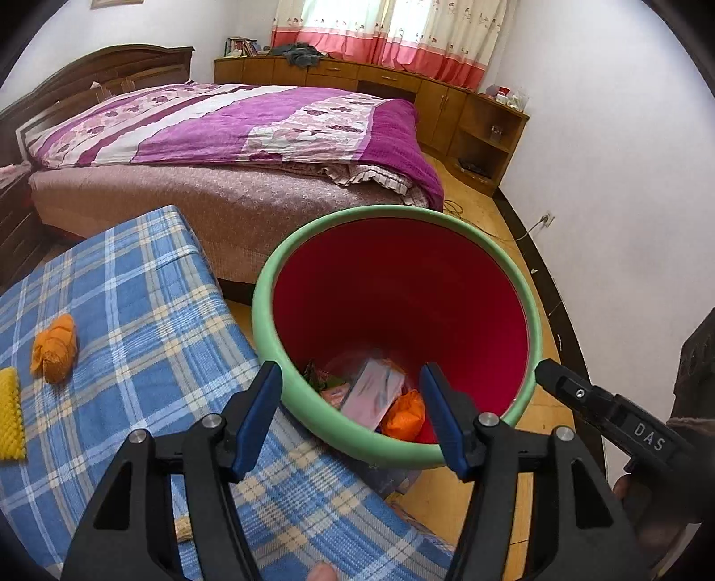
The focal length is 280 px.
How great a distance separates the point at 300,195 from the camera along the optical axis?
0.55 m

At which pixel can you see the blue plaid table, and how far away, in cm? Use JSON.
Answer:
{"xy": [148, 313], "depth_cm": 17.9}

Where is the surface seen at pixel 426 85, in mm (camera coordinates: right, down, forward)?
(692, -2020, 2001)

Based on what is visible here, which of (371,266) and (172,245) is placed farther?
(371,266)

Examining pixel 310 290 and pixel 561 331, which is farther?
pixel 561 331

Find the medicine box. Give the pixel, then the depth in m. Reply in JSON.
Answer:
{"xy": [373, 393], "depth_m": 0.343}

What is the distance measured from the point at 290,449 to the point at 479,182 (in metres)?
2.38

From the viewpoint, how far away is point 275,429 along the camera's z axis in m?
0.15

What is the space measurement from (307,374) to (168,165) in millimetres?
674

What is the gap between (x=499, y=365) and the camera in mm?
235

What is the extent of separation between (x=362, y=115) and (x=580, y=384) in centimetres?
115.5

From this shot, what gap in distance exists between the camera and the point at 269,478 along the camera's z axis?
0.13 m

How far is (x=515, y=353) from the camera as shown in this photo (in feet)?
0.72

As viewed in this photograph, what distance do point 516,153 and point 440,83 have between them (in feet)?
3.42

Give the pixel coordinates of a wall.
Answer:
(626,179)

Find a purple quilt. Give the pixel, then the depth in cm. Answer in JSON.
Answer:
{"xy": [250, 130], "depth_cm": 56.9}

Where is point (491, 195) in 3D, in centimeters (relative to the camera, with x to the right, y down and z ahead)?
(116.5, -84.9, 201.5)

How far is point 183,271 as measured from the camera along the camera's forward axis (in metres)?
0.22

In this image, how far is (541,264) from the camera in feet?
4.15

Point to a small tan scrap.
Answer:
(183,528)

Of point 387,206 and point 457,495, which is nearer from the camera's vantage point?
point 387,206

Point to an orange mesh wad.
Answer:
(405, 416)

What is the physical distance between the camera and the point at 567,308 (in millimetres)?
1002
